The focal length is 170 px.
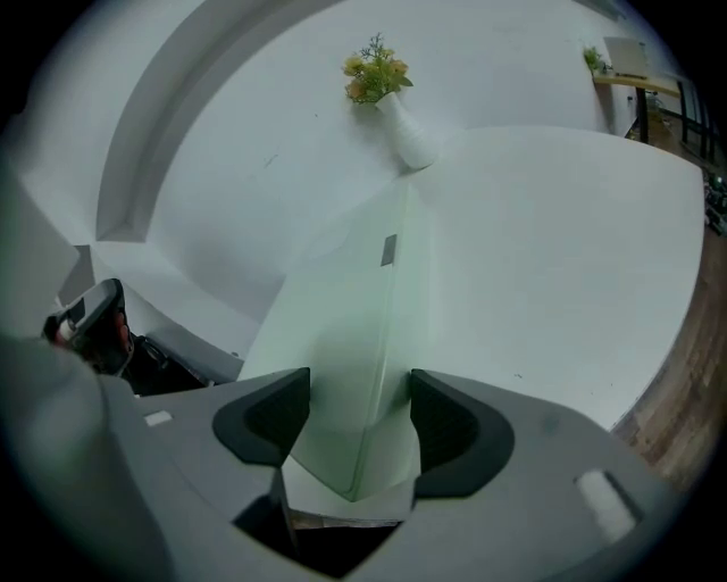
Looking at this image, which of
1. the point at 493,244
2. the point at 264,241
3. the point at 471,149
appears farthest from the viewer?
the point at 264,241

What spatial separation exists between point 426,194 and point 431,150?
0.669 ft

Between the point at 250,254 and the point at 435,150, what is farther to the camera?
the point at 250,254

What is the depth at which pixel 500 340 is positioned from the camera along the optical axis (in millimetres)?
99

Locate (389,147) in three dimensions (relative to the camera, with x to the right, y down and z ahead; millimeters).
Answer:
(77, -420, 421)

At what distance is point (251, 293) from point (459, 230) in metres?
0.748

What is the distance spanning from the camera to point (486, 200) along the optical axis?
0.598 feet

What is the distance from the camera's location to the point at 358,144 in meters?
0.407

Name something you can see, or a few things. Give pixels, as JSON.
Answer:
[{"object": "folder", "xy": [352, 306]}]

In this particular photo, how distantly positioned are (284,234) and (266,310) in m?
0.377

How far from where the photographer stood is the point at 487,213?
0.559 feet

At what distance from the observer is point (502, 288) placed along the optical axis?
0.118 metres

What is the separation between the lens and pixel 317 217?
52.1 centimetres

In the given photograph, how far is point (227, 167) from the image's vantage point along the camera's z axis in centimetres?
36.3

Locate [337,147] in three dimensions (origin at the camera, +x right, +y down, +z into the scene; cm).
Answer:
(-7.2, -40.1, 40.3)

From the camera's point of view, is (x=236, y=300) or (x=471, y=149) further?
(x=236, y=300)

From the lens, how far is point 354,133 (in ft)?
1.265

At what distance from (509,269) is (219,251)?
0.764m
